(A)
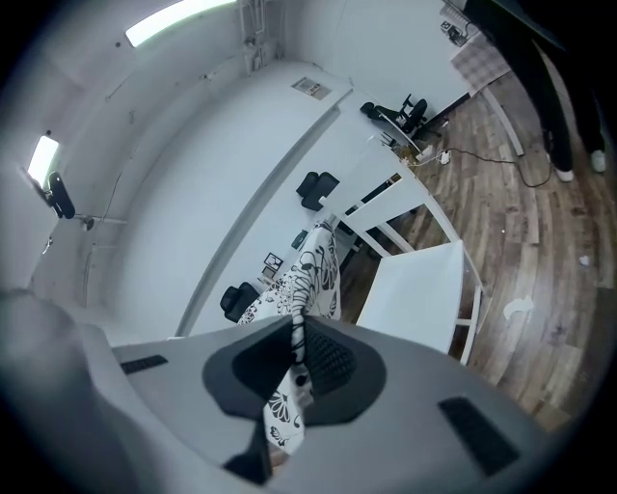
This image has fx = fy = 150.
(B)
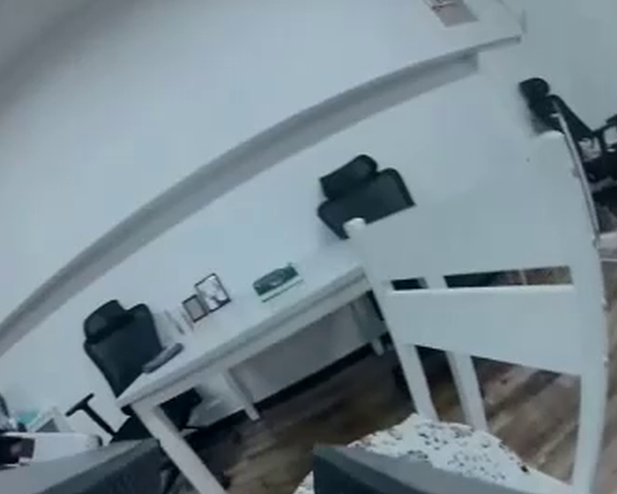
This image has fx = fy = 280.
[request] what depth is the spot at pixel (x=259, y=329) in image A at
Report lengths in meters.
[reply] 0.076 m
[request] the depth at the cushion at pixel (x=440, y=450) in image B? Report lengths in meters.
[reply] 0.386 m
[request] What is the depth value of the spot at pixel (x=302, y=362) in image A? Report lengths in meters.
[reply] 0.092 m
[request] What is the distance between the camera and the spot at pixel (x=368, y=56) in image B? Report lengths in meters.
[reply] 1.722 m
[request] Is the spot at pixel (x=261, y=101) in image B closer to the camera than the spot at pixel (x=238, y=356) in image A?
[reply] no
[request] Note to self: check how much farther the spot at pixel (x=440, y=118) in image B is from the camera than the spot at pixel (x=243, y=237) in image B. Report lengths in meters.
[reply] 0.292 m
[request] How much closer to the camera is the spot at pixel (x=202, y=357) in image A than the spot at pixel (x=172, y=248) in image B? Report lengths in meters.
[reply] 1.443 m
